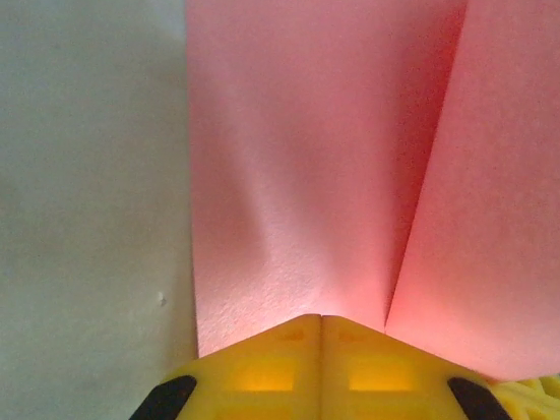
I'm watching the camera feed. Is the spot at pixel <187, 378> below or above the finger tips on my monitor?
The spot at pixel <187, 378> appears below the finger tips in the image.

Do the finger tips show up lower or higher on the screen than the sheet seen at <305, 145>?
The finger tips are lower in the picture.

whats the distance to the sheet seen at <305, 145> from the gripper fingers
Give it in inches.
The gap between the jaw tips and the sheet seen at <305, 145> is about 1.8 in.

